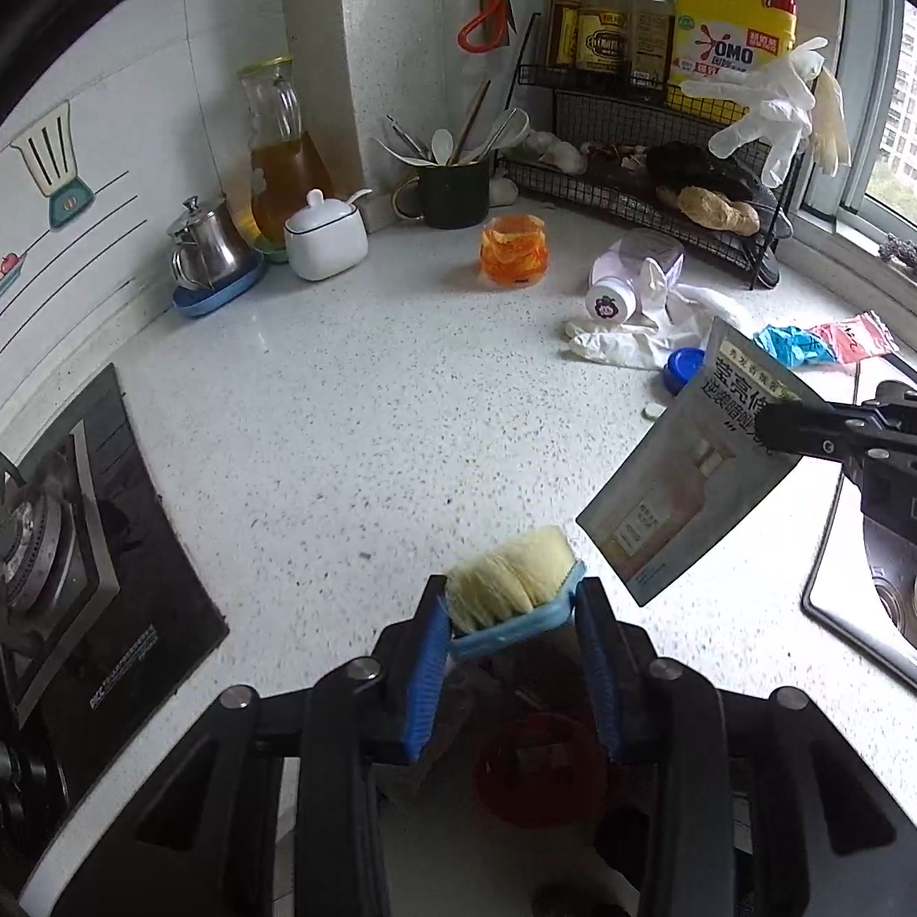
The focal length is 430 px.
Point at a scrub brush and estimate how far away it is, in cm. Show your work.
Pixel: (513, 593)
Edge pixels: (494, 548), (528, 637)
Size in the image = sqrt((528 - 494)^2 + (637 - 548)^2) = 95 px
Real size ≈ 2.7 cm
Distance from the camera = focal length * real size / size in the image = 430 * 2.7 / 95 = 12.2 cm
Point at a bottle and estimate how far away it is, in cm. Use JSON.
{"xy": [286, 164], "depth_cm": 33.3}
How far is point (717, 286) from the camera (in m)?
0.378
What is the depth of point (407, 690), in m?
0.071
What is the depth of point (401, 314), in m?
0.337
